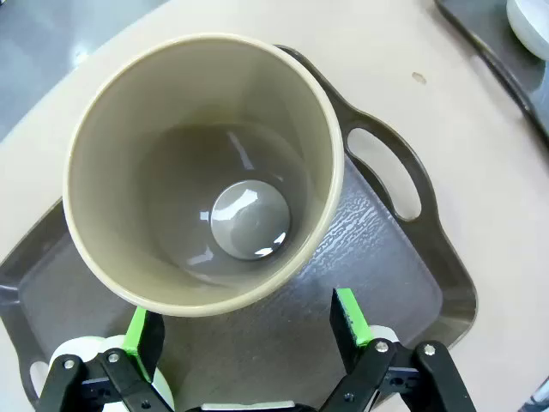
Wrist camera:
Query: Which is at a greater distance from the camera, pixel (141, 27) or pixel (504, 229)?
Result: pixel (141, 27)
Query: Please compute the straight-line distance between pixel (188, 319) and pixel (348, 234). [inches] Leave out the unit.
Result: 5.7
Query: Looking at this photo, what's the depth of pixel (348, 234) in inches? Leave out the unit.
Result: 9.4
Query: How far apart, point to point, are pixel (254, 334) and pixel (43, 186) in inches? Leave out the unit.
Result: 10.2
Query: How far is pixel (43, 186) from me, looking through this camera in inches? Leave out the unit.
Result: 10.5
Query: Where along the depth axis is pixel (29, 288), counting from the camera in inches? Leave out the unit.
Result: 10.0
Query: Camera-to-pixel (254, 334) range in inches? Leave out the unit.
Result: 9.1
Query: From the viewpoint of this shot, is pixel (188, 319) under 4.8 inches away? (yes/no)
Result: no
